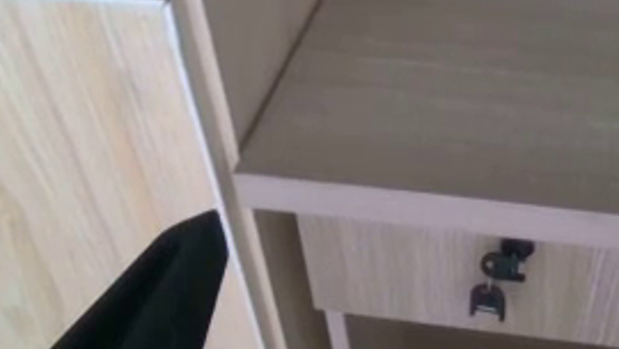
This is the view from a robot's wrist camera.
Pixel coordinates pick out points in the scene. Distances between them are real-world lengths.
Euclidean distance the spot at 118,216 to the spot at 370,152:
7 inches
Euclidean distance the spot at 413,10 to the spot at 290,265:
9 inches
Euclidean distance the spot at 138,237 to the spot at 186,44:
7 inches
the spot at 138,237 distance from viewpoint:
21 inches
